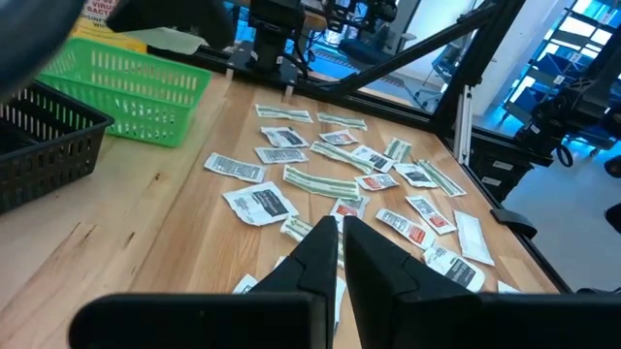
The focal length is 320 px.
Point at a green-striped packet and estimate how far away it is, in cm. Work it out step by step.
Location: (326, 149)
Edge pixels: (312, 143), (372, 169)
Size in pixels = sqrt((372 - 312)^2 + (169 - 143)^2) = 65 px
Actual size ≈ 8.9 cm
Distance from the camera = focal length * actual size / size in pixels = 320 * 8.9 / 65 = 43.8 cm
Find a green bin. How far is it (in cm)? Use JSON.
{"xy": [82, 71], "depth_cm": 36.5}
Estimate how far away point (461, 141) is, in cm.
56.6
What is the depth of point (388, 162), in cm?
46.2
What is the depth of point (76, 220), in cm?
22.8
